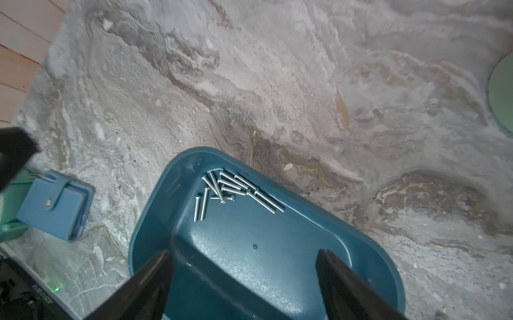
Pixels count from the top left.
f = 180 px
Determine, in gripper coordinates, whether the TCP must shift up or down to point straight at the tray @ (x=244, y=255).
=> down
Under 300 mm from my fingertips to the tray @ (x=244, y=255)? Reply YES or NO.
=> YES
